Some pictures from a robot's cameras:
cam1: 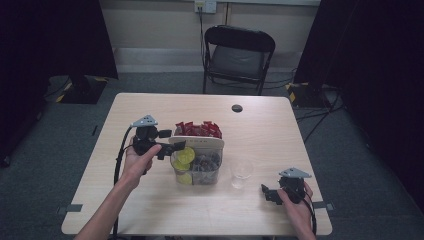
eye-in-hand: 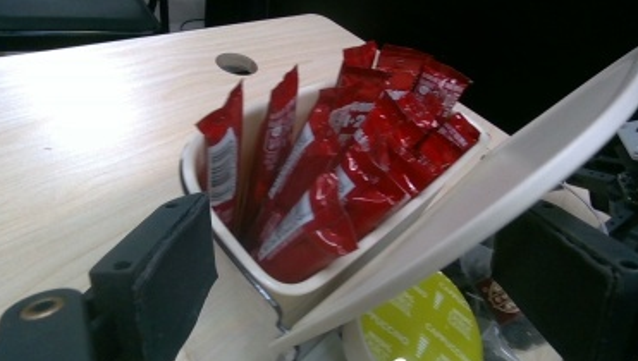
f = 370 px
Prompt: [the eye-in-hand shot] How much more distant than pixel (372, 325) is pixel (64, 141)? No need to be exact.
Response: Pixel (64, 141) is farther by 16cm.

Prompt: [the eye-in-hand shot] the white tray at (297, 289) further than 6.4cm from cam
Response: Yes.

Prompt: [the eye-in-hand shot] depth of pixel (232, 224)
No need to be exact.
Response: Approximately 16cm.

